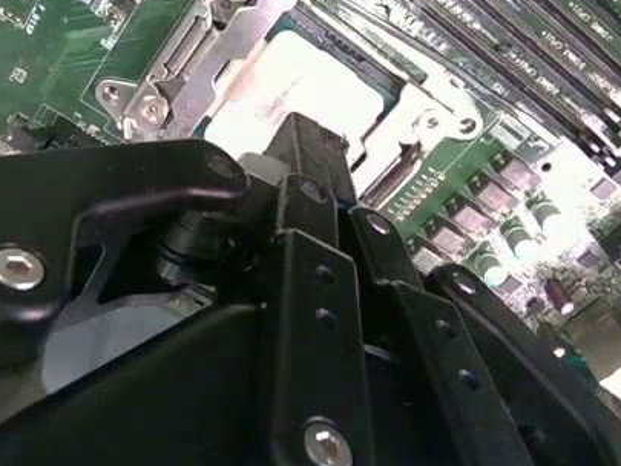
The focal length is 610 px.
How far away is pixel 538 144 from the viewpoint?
199mm

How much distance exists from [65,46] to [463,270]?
0.128 m

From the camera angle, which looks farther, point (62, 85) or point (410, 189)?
point (410, 189)

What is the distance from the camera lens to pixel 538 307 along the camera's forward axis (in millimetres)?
238

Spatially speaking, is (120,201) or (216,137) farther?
(216,137)

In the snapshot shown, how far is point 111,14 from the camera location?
0.166m

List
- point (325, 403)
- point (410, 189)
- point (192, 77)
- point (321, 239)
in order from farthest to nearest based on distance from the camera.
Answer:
point (410, 189) > point (192, 77) > point (321, 239) > point (325, 403)

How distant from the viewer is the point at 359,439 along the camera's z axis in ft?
0.234

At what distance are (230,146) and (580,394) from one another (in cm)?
11.6

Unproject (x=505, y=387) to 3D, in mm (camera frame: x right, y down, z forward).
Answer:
(33, 26, 110)

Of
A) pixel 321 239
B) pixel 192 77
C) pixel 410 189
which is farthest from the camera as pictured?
pixel 410 189

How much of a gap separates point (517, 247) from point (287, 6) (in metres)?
0.112

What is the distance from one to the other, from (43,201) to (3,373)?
0.024 metres

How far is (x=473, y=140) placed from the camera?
19.7 centimetres

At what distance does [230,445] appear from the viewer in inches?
2.75

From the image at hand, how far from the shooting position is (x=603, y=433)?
0.099 meters

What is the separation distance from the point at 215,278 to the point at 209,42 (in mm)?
80

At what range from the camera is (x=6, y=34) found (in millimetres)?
167

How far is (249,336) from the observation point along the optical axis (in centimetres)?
8.7

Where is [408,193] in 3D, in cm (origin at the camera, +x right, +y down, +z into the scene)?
(3.3, -1.3, 20.7)

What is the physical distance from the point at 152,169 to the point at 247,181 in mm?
21

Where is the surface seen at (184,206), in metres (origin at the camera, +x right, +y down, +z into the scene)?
(-0.022, -0.005, 0.104)

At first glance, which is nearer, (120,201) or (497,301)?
(120,201)
